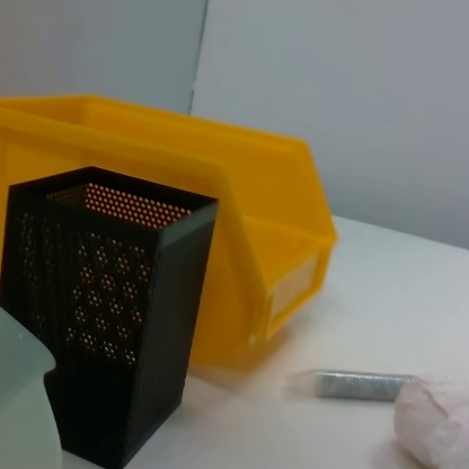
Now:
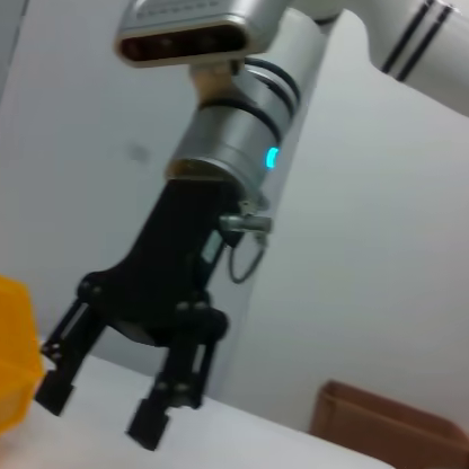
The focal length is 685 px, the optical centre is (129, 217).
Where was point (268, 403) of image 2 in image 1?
out of view
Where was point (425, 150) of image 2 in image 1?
out of view
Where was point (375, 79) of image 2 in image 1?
out of view
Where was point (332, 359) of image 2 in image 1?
out of view
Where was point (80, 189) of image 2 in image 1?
[322, 38]
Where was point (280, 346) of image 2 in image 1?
out of view
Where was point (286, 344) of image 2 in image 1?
out of view
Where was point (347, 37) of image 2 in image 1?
out of view
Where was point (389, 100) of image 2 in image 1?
out of view
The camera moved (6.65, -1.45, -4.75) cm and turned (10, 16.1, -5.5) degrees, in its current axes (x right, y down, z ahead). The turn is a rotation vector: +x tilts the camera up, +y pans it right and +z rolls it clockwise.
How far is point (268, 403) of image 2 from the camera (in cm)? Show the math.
In image 1: out of view, so can't triangulate
Depth ≈ 264.5 cm
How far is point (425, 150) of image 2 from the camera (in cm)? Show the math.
In image 1: out of view, so can't triangulate
Depth ≈ 252.2 cm
